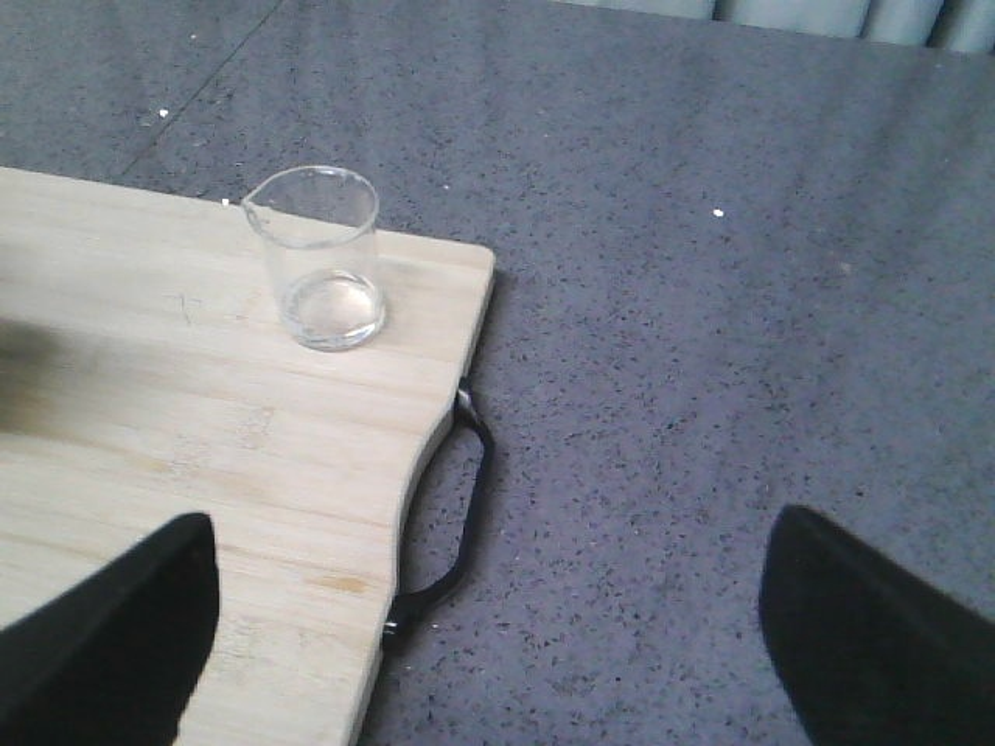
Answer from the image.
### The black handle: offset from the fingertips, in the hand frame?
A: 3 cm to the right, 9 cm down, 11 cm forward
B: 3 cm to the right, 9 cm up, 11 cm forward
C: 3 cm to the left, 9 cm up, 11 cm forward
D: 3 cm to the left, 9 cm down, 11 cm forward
D

